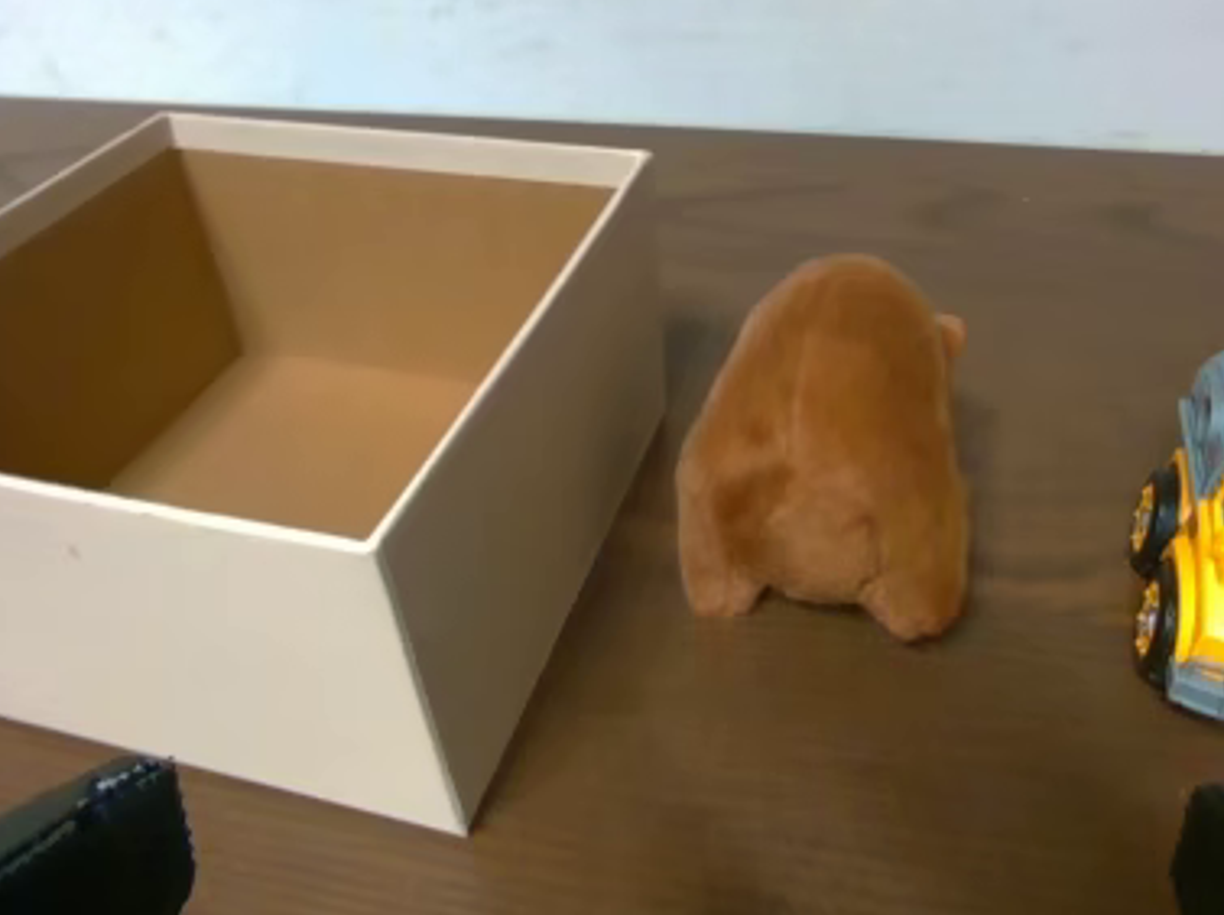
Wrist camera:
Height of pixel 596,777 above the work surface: 0.0 cm
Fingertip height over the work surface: 15.5 cm
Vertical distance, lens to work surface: 24.3 cm
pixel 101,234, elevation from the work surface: 8.3 cm
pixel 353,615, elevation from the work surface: 8.8 cm
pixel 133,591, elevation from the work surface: 8.3 cm
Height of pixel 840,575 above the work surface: 2.5 cm
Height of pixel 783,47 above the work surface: 4.7 cm
